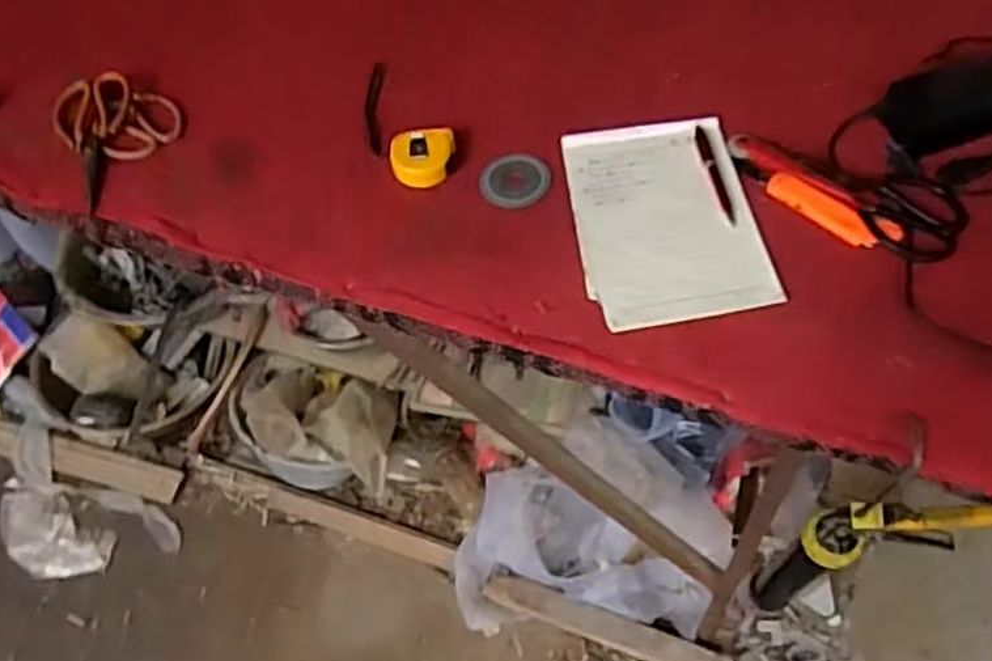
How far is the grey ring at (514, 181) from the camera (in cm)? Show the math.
Edges: (478, 180), (551, 180)
True size across the view ≈ 8.1 cm
Apparent size = 551 - 478 = 73 px
Focal length ≈ 860 px
Depth = focal length * true size / apparent size = 860 * 8.1 / 73 = 95.4 cm
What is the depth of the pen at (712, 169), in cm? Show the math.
Edges: (696, 126), (735, 223)
True size across the view ≈ 11.4 cm
Apparent size = sqrt((735 - 696)^2 + (223 - 126)^2) = 105 px
Depth = focal length * true size / apparent size = 860 * 11.4 / 105 = 93.4 cm
